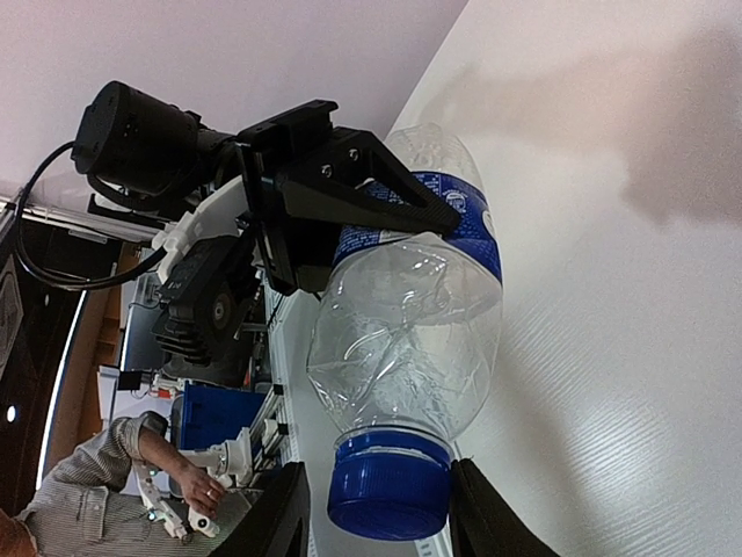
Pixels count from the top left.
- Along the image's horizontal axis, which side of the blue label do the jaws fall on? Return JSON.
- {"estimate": "left"}
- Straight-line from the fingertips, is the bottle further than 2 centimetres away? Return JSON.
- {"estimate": true}
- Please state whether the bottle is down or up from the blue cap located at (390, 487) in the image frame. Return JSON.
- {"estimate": "up"}
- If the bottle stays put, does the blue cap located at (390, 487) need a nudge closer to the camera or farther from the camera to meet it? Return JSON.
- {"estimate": "farther"}
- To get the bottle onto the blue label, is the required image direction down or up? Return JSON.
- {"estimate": "up"}
